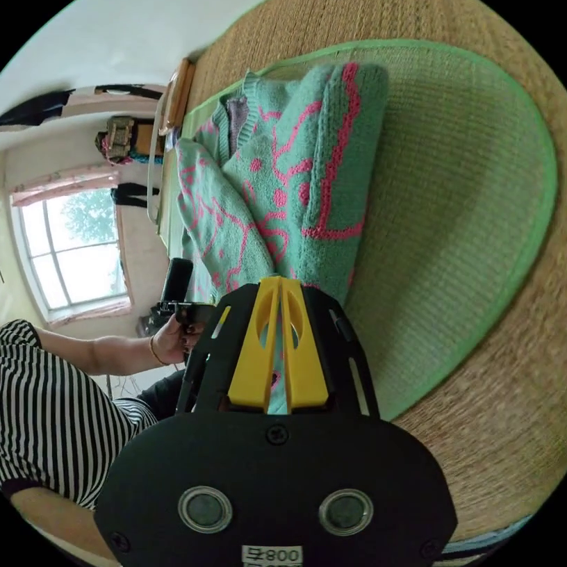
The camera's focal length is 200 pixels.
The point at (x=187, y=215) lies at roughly 0.467 m from the camera.
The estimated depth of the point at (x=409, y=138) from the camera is 0.119 m.
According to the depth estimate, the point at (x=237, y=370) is 0.067 m from the camera.
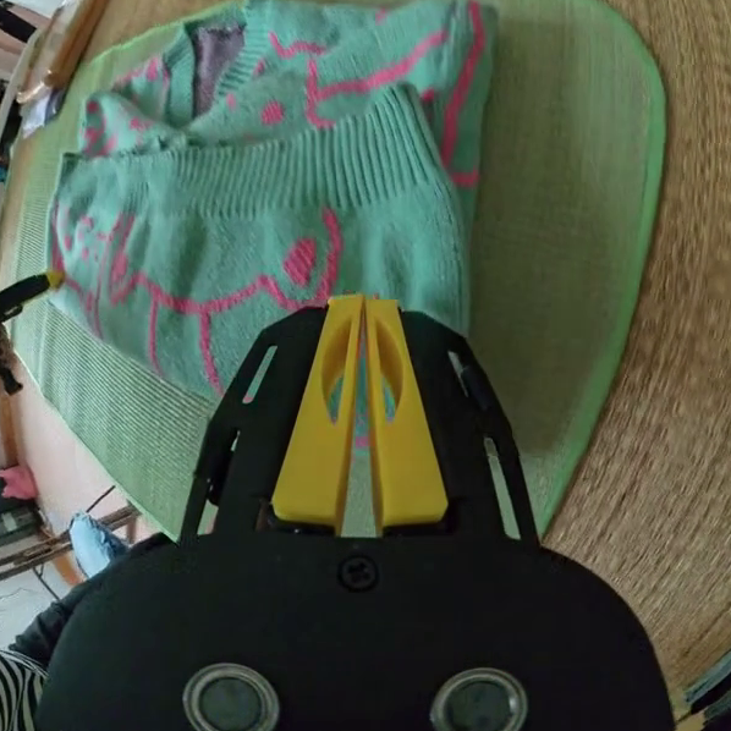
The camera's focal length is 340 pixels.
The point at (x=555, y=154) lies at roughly 0.193 m from the camera.
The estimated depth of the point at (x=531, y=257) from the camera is 0.215 m.
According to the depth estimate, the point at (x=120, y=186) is 0.314 m from the camera.
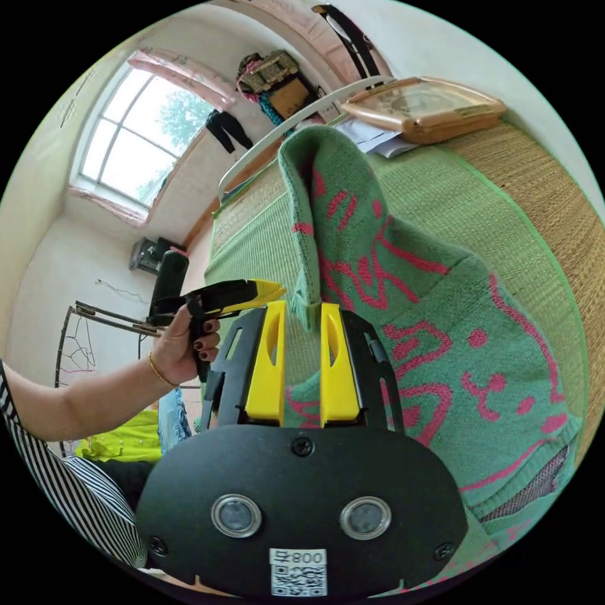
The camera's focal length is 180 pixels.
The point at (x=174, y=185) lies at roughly 2.162 m from the camera.
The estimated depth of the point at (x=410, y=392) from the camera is 0.150 m.
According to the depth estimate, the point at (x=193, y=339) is 0.188 m from the camera.
